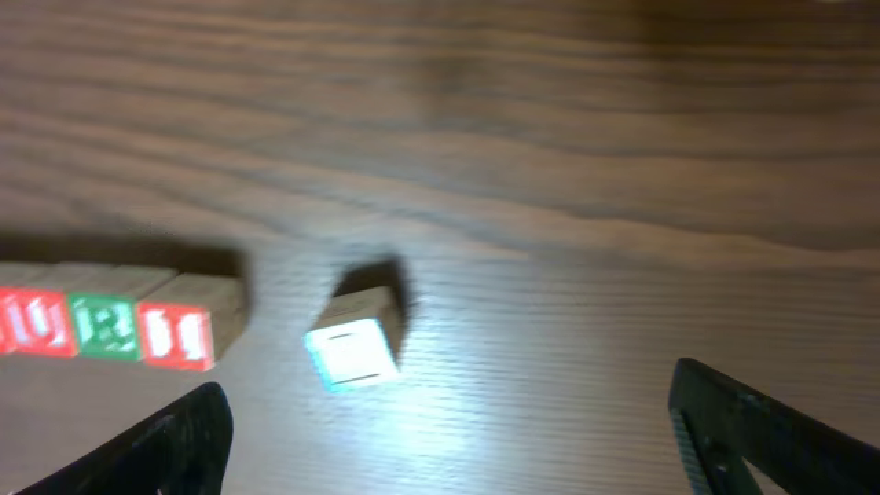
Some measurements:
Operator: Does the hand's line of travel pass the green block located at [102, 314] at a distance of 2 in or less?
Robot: no
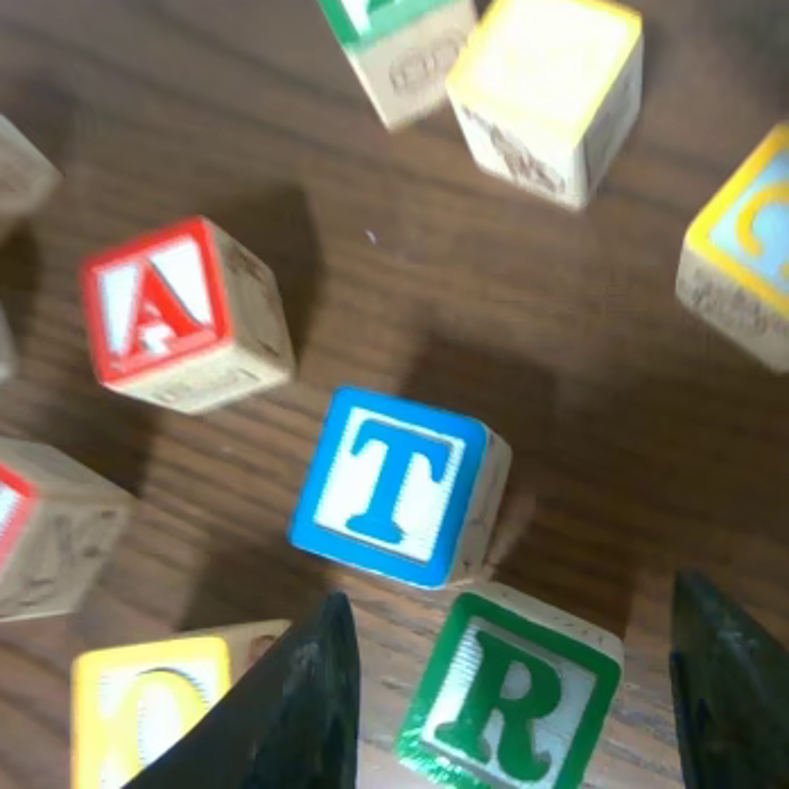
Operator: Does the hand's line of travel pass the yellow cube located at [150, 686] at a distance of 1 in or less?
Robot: no
